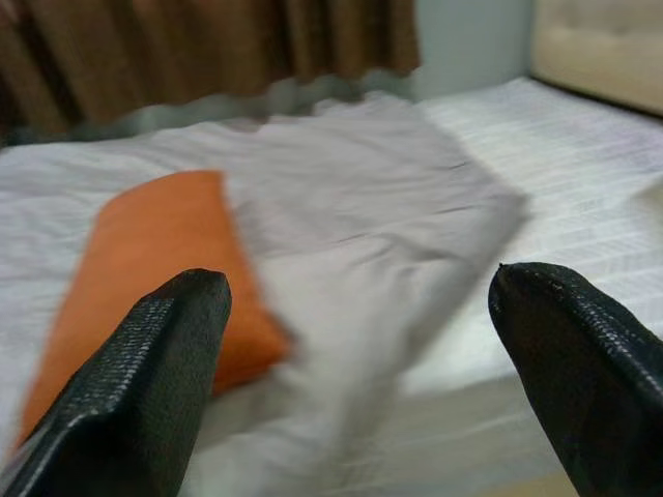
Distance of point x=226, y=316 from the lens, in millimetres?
Approx. 104 mm.

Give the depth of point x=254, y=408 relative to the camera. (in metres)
Approx. 0.378 m.

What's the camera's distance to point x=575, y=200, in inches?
Approx. 26.1 in.

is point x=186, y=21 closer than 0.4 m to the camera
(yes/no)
No.

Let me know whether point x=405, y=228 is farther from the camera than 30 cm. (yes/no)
Yes.

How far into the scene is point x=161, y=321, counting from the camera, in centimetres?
Approx. 7.0 cm.

